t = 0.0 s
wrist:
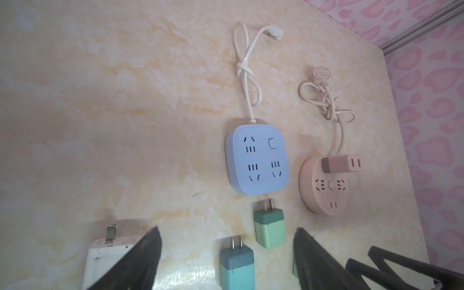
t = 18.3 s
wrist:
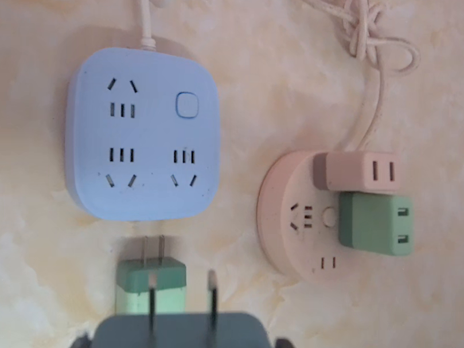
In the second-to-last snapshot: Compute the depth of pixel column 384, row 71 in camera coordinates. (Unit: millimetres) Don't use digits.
Five hundred sixty-nine millimetres.

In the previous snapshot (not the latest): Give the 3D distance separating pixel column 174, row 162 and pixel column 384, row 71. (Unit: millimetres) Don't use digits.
Seven hundred sixty-seven millimetres.

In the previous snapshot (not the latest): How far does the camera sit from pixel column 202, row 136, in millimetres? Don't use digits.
Two hundred forty-six millimetres.

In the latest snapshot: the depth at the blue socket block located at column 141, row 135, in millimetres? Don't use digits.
Two hundred twenty-eight millimetres.

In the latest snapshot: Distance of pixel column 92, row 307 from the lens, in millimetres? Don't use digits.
Two hundred forty-two millimetres.

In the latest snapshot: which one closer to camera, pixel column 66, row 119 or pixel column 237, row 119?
Pixel column 66, row 119.

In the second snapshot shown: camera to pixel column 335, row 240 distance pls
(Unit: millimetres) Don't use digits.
Three hundred twenty-seven millimetres.

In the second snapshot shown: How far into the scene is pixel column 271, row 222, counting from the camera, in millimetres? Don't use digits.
Three hundred one millimetres.

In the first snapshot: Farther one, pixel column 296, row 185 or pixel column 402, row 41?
Pixel column 402, row 41.

